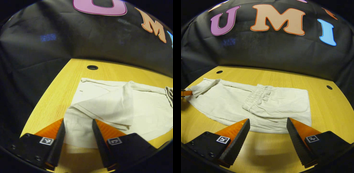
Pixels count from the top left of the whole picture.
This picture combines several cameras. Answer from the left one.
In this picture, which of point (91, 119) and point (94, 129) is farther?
point (91, 119)

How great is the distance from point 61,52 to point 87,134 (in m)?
0.464

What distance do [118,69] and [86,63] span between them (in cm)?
18.2

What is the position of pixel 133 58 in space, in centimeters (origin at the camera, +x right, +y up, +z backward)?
(30.8, 20.6, -40.4)

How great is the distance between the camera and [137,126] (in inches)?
4.95

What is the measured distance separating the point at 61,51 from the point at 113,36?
0.318m

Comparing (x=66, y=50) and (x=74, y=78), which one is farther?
(x=66, y=50)

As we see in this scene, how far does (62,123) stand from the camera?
0.119 m

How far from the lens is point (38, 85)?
0.487m

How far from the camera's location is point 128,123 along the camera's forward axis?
5.07 inches

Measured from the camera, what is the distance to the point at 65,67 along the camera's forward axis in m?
0.374

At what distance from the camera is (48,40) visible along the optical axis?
312 millimetres

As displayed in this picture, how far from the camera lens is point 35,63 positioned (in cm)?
37.5

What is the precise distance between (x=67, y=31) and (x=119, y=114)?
18.20 inches

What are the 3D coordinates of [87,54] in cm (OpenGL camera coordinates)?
(1.1, 22.1, -43.4)

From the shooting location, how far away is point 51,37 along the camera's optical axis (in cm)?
30.6

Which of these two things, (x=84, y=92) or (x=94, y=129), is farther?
(x=84, y=92)
